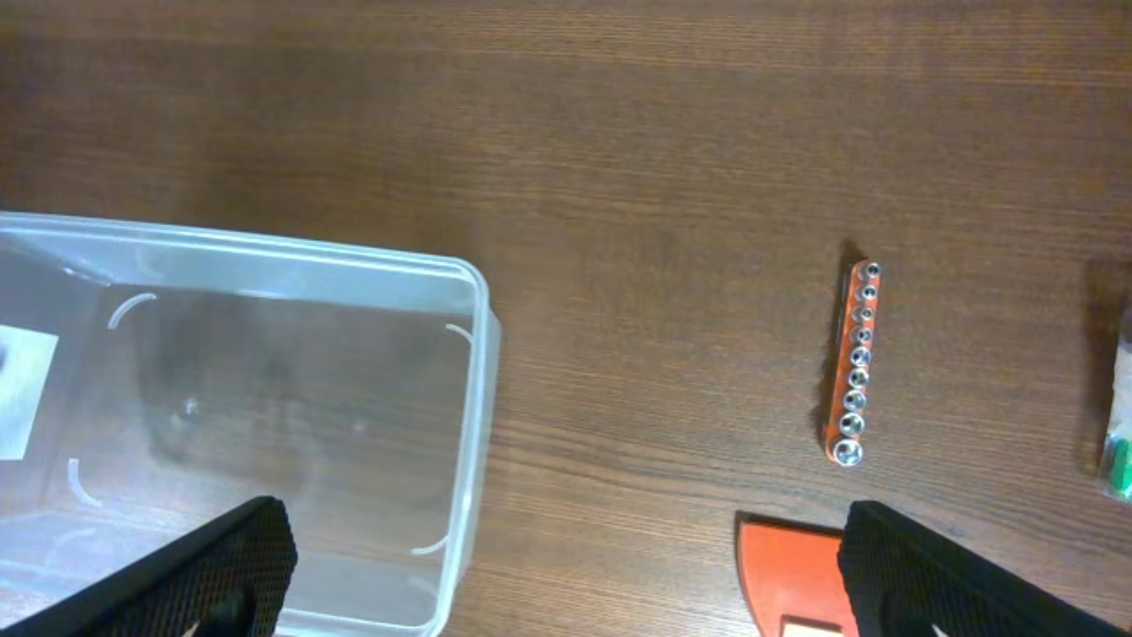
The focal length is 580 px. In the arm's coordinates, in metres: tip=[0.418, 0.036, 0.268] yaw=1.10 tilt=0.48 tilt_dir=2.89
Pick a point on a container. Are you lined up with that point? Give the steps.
Container: pixel (237, 365)
Spot straight below the gripper: (609, 387)
Error right in the picture ≈ -0.263 m
Error up in the picture ≈ 0.010 m
Picture right, in the arm's axes = (cos(yaw), sin(yaw)) = (cos(1.10), sin(1.10)) = (0.454, 0.891)
Picture up, in the arm's axes = (-sin(yaw), cos(yaw)) = (-0.891, 0.454)
Move = error right × picture right + error up × picture up = -0.263 × (0.454, 0.891) + 0.010 × (-0.891, 0.454) = (-0.128, -0.230) m
Goal = tip + move = (0.418, 0.036) + (-0.128, -0.230) = (0.290, -0.194) m
Distance to move = √((-0.128)² + (-0.230)²) = 0.263 m
Lined up (within 0.02 m)? 0.263 ≥ 0.02, so no
